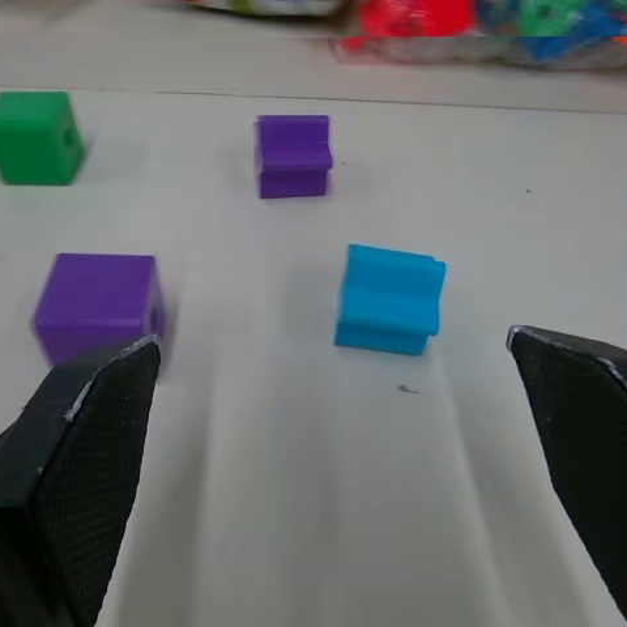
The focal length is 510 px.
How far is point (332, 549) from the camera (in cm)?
12.8
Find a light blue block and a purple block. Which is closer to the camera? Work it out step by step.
Light blue block: pixel (389, 299), depth ≈ 16.1 cm
Purple block: pixel (98, 305), depth ≈ 14.1 cm
Compare the depths: 14.1 < 16.1
Closer: purple block
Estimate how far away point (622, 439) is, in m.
0.07
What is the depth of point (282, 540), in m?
0.13
